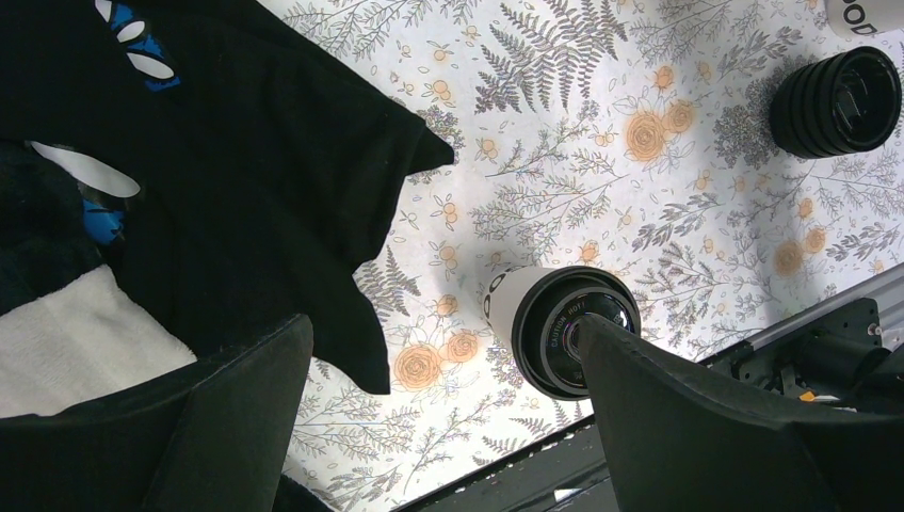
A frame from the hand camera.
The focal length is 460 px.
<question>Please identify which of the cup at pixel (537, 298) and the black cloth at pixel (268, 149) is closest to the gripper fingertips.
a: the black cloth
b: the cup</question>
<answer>b: the cup</answer>
